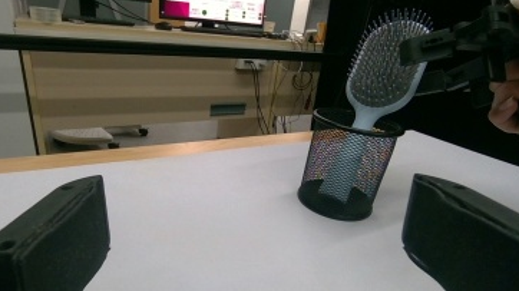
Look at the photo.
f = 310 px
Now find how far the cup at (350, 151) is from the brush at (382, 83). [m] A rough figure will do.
0.09 m
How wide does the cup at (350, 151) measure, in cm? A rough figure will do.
7 cm
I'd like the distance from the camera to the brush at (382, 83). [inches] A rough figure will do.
13 in
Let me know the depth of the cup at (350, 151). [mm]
296 mm
